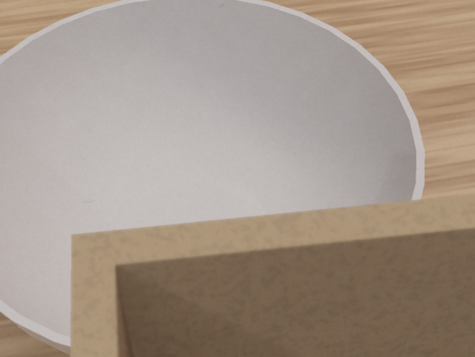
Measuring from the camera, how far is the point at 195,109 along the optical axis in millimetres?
401

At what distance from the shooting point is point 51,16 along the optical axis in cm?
47.6

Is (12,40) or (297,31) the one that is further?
(12,40)

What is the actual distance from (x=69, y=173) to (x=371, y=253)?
0.235 m

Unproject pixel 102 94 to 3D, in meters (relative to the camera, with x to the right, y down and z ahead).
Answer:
(-0.060, -0.037, 0.391)

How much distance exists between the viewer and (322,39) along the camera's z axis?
0.370 meters

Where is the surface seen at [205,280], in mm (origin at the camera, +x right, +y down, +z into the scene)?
(-6, 19, 169)

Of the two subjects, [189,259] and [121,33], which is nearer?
[189,259]

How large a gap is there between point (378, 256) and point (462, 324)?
0.119ft

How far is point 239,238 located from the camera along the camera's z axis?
0.166 m

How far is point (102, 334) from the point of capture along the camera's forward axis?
153 mm

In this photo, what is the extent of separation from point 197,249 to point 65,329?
17.1 centimetres

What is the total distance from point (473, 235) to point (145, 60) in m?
0.249

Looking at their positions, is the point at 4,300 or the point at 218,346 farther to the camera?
the point at 4,300

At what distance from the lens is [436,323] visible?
19.2cm

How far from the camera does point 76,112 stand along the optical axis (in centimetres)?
38.6

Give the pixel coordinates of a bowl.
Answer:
[183, 132]

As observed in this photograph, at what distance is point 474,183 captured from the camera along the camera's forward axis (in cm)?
39.6
